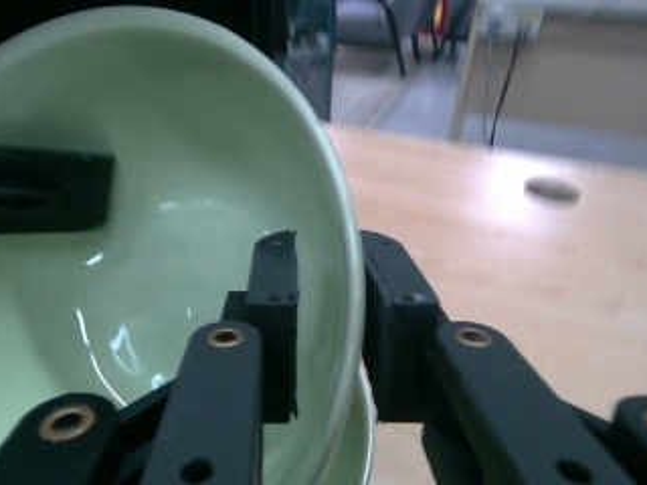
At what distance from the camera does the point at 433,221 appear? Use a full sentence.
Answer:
The point at 433,221 lies at roughly 394 millimetres from the camera.
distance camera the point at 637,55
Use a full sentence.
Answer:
The point at 637,55 sits 1348 millimetres from the camera.
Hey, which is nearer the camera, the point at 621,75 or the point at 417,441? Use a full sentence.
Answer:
Between the point at 621,75 and the point at 417,441, the lens is nearest to the point at 417,441.
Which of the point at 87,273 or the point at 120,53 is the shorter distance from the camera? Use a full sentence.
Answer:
Between the point at 120,53 and the point at 87,273, the nearer to the camera turns out to be the point at 120,53.
